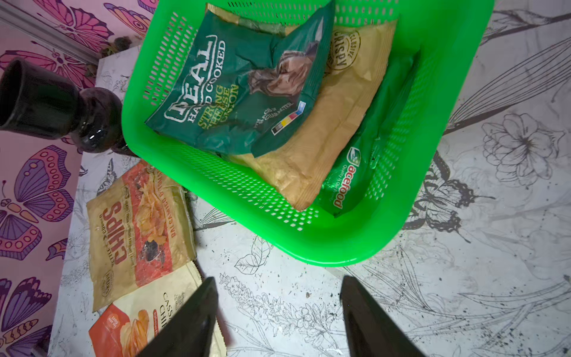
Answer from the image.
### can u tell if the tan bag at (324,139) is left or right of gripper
right

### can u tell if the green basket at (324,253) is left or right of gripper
right

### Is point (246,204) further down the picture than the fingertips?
no

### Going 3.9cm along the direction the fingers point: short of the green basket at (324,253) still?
yes

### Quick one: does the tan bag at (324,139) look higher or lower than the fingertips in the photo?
higher

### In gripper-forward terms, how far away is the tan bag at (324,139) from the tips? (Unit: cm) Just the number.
13.8

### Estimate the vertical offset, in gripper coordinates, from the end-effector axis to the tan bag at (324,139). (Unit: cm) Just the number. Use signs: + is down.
-2.6

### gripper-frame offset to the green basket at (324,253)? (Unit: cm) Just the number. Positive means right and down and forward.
(3.3, 3.2, 5.1)

